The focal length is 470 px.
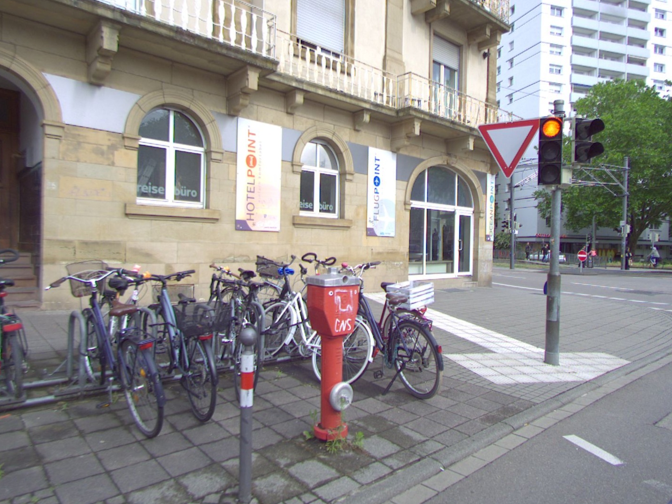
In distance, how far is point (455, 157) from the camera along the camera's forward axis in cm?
1459

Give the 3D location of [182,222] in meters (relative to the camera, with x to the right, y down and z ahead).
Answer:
(-2.87, -0.52, 8.73)

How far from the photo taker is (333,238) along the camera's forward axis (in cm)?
1131

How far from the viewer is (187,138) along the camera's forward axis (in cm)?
1029

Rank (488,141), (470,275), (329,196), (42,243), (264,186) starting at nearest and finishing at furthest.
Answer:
(488,141), (42,243), (264,186), (329,196), (470,275)

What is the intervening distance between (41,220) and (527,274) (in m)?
23.6

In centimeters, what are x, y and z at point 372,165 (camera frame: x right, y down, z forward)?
(95, -214, 1215)

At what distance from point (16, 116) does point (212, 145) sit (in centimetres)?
399

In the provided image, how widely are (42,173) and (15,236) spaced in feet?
9.35

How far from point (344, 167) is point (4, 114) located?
23.7 feet

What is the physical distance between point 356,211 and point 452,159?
4481 millimetres

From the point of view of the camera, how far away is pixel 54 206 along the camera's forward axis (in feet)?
23.9

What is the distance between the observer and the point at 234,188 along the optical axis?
31.0ft

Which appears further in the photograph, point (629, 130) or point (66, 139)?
point (629, 130)

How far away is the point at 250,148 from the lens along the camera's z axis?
968 cm

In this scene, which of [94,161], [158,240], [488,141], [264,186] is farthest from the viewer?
[264,186]

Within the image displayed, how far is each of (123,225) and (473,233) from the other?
11406 mm

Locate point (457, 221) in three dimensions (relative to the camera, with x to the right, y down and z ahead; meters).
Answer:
(3.89, -0.94, 15.20)

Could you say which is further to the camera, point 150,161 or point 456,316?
point 150,161

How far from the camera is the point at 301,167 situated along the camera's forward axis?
36.0 feet

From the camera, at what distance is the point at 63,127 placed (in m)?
7.34

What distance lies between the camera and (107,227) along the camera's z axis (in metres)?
7.84
